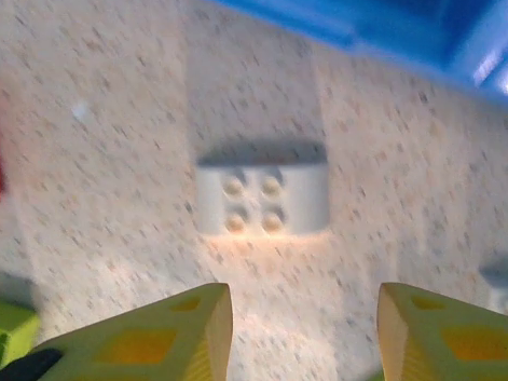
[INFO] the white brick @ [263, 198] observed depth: 183 millimeters
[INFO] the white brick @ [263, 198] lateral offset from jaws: 17 millimeters to the left
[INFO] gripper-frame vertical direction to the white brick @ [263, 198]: down
